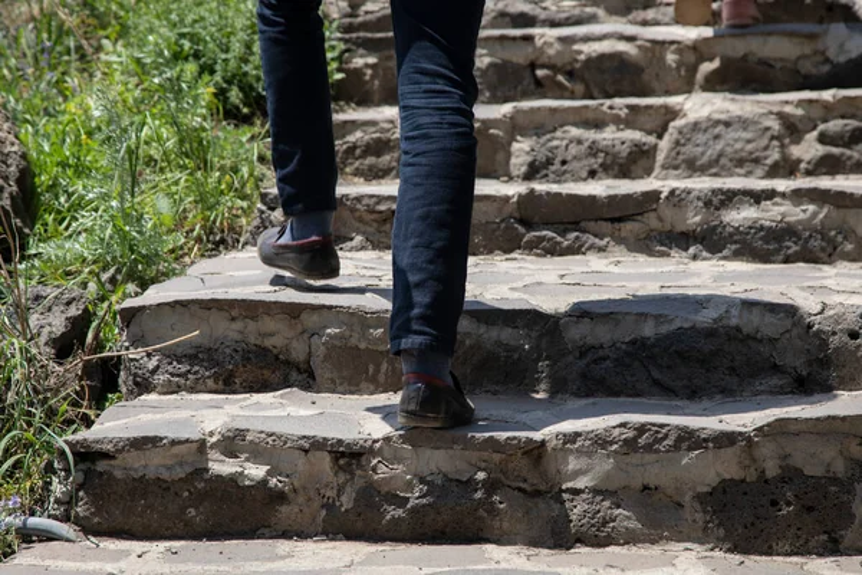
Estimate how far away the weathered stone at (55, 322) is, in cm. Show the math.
Endpoints: (59, 287), (59, 359)
Actual size ≈ 18.7 cm
Size in pixels = 359 − 287 = 72 px
Focal length ≈ 2190 px
Depth = focal length × actual size ÷ size in pixels = 2190 × 18.7 ÷ 72 = 568.8 cm
